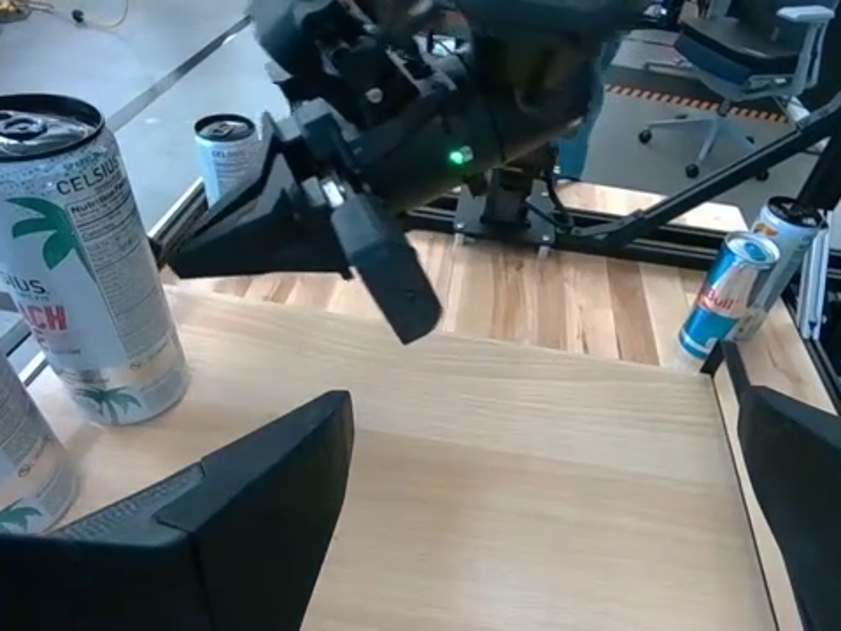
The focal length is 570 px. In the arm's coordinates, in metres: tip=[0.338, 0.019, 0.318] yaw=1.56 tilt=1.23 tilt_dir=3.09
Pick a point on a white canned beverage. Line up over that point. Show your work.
White canned beverage: at (0, 470)
Where the gripper would land: below the picture
Error right in the picture ~ -0.191 m
Error up in the picture ~ 0.059 m
Picture right, in the arm's axes = (cos(yaw), sin(yaw)) = (cos(1.56), sin(1.56)) = (0.011, 1.000)
Picture up, in the arm's axes = (-sin(yaw), cos(yaw)) = (-1.000, 0.011)
Move = error right * picture right + error up * picture up = -0.191 * (0.011, 1.000) + 0.059 * (-1.000, 0.011) = (-0.061, -0.190) m
Goal = tip + move = (0.338, 0.019) + (-0.061, -0.190) = (0.277, -0.171) m
Distance to move = sqrt((-0.061)**2 + (-0.190)**2) = 0.200 m
Lined up to begin with (within 0.02 m)? 0.200 >= 0.02, so no
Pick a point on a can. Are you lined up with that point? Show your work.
Can: at (27, 149)
Where the gripper would land: below the picture
Error right in the picture ~ -0.183 m
Error up in the picture ~ 0.128 m
Picture right, in the arm's axes = (cos(yaw), sin(yaw)) = (cos(1.56), sin(1.56)) = (0.011, 1.000)
Picture up, in the arm's axes = (-sin(yaw), cos(yaw)) = (-1.000, 0.011)
Move = error right * picture right + error up * picture up = -0.183 * (0.011, 1.000) + 0.128 * (-1.000, 0.011) = (-0.130, -0.182) m
Goal = tip + move = (0.338, 0.019) + (-0.130, -0.182) = (0.208, -0.163) m
Distance to move = sqrt((-0.130)**2 + (-0.182)**2) = 0.224 m
Lined up (within 0.02 m)? 0.224 >= 0.02, so no
